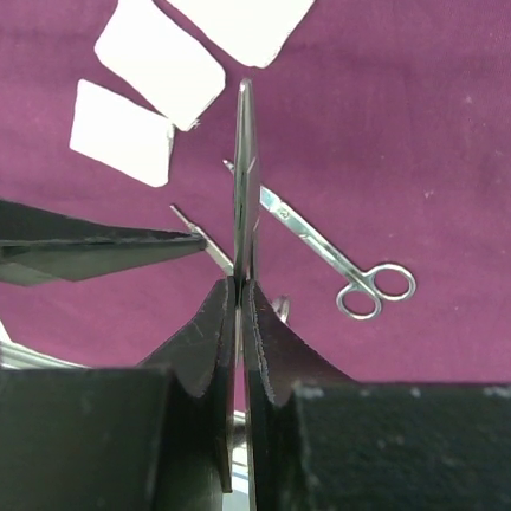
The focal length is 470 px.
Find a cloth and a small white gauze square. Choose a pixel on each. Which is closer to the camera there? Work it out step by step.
Cloth: at (435, 114), depth ≈ 21.8 cm
Small white gauze square: at (141, 44), depth ≈ 24.6 cm
Comparison: 21.8 < 24.6
Closer to the camera: cloth
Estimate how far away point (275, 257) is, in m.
0.30
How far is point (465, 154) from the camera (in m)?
0.22
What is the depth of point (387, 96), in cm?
22.1
